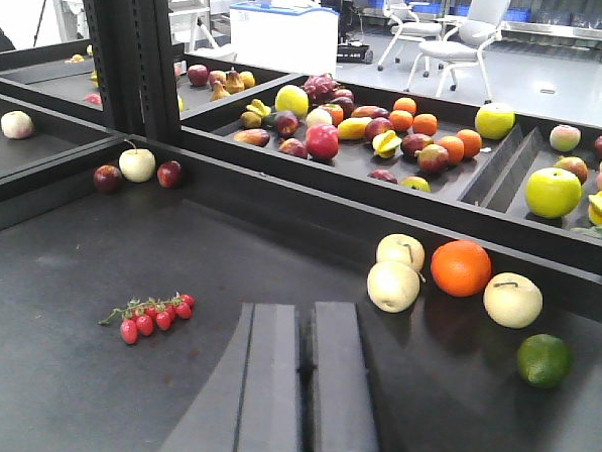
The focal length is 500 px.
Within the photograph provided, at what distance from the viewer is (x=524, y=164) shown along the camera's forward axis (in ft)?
4.227

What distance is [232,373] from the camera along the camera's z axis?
3.76 inches

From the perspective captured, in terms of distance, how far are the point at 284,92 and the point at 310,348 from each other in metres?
1.483

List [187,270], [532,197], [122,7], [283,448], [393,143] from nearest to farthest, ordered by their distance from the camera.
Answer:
1. [283,448]
2. [187,270]
3. [532,197]
4. [122,7]
5. [393,143]

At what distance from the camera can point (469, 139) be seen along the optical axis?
1304 mm

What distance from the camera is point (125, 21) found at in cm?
118.7

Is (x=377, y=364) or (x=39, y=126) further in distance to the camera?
(x=39, y=126)

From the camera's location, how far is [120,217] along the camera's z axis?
1.037 metres

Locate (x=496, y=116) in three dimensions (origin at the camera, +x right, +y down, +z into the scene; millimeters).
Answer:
(563, -316, 1428)

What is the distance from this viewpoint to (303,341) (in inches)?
4.13

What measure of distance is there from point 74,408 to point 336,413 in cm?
64.7

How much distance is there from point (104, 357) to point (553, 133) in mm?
1288

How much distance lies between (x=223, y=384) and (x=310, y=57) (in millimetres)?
3274

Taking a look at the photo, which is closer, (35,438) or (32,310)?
(35,438)

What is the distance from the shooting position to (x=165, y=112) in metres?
1.229

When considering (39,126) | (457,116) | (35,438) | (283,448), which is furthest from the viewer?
(457,116)

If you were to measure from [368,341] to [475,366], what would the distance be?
664 millimetres

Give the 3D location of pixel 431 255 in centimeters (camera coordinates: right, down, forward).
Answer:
(23.7, 5.4, 91.1)

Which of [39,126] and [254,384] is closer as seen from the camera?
[254,384]

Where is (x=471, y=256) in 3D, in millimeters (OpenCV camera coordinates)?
(270, 48, 795)

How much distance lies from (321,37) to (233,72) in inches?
64.70

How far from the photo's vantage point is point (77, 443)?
0.591 metres

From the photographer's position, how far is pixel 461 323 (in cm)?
78.3
